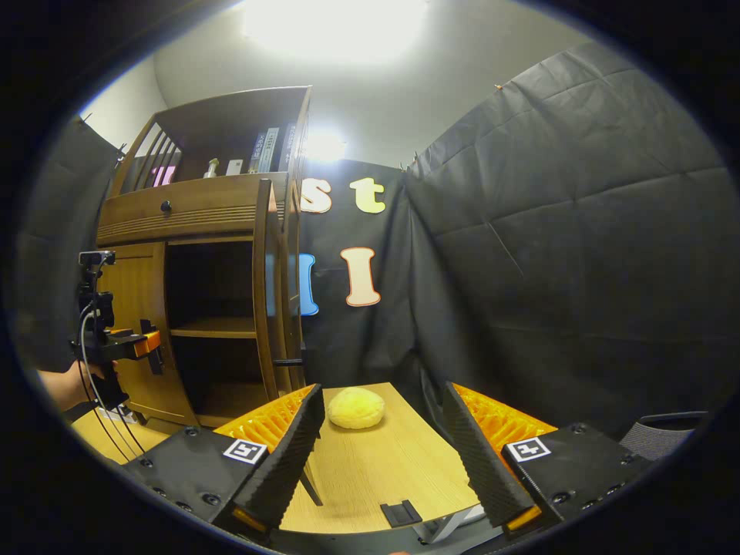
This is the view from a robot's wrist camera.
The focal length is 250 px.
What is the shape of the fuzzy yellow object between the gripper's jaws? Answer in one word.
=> Oval
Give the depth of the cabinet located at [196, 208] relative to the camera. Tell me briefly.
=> Looks like 0.43 m.
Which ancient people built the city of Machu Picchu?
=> The Inca built Machu Picchu in the 15th century.
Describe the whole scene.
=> A wide, round-edged view looks past two black and orange gripper jaws toward a soft yellow object. A tall brown wooden cabinet with an open door stands on the left, and black sheets cover the walls. Colourful letters hang at the back, and a person's arm with another gripper device can be seen at the left edge.
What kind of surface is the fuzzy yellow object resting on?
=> A light wooden tabletop
